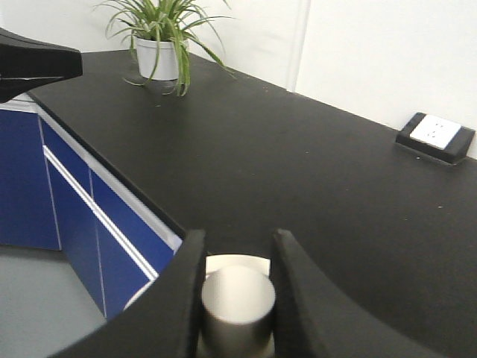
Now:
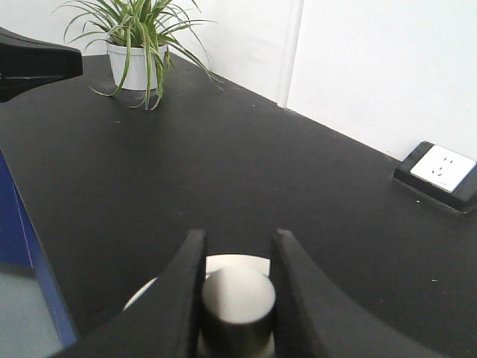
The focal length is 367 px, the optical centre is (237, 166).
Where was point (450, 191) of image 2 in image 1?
[442, 148]
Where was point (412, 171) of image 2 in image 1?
[411, 135]
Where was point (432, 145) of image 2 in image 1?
[425, 114]
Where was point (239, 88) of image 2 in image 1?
[250, 77]
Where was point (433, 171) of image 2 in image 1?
[428, 134]
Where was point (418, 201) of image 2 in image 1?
[417, 158]
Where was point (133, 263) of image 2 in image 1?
[219, 203]
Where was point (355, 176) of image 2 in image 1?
[366, 142]
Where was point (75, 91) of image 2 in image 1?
[110, 81]
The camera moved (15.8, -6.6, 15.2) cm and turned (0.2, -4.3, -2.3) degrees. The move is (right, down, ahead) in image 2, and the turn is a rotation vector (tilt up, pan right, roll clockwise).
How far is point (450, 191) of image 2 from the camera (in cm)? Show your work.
In image 1: (442, 148)
Lens distortion: small
With the camera's turn undone = (442, 148) rotated by (-0.2, 4.3, 2.3) degrees = (480, 158)
Parallax in y = 158 - 191 = -33 px
Pixels from centre = 158 - 166 = -8 px
Depth = (focal length × move down - pixels from centre × move ahead) / parallax = (367 × (-6.6) - (-8) × 15.2) / (-33) = (-2422.2 - (-121.6)) / (-33) = -2300.6 / (-33) = 69.7 cm
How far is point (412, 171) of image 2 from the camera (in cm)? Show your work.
In image 1: (411, 135)
Lens distortion: small
With the camera's turn undone = (411, 135) rotated by (-0.2, 4.3, 2.3) degrees = (447, 143)
Parallax in x = 447 - 412 = 35 px
Pixels from centre = 447 - 237 = 210 px
Depth = (focal length × move right - pixels from centre × move ahead) / parallax = (367 × 15.8 - 210 × 15.2) / 35 = (5798.6 - 3192) / 35 = 2606.6 / 35 = 74.5 cm
